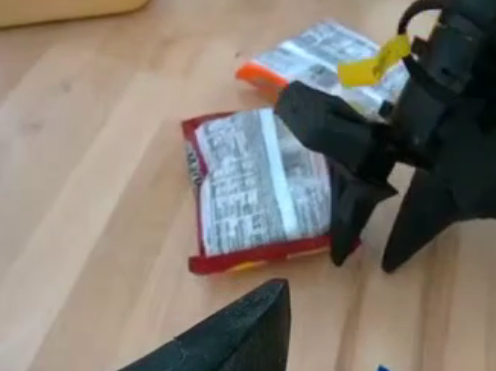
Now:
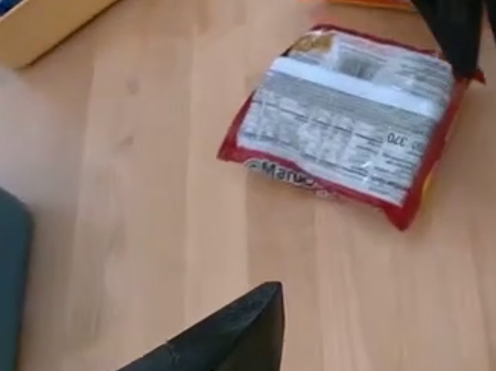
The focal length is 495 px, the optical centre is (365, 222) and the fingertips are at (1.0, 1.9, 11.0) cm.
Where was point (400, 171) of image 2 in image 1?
[233, 240]
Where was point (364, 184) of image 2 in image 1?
[209, 225]
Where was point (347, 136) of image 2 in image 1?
[240, 189]
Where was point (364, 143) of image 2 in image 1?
[242, 203]
